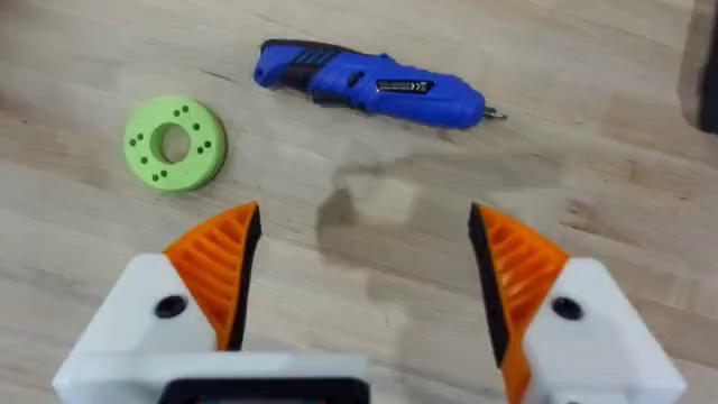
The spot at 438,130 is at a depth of 15.4 in.
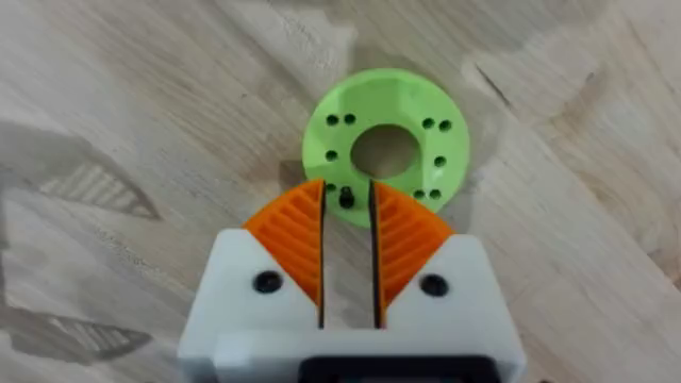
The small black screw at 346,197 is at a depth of 8.3 in.
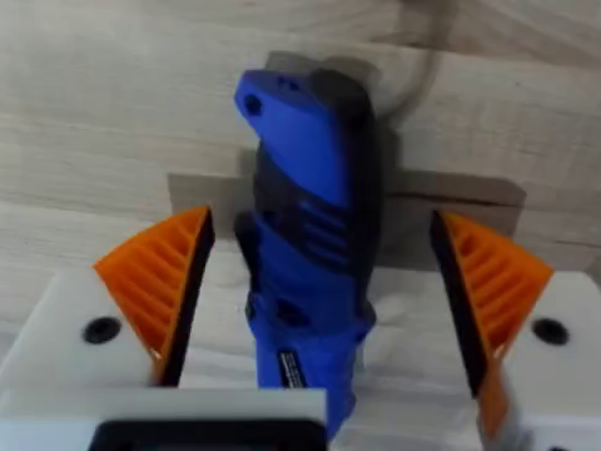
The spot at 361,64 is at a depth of 6.8 in.
